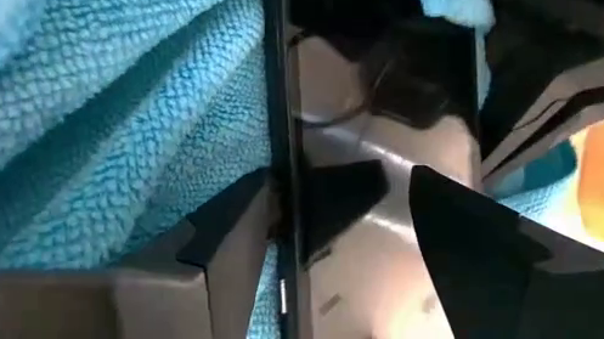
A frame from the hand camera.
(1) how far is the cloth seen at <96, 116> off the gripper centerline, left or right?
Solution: Left: 51 millimeters.
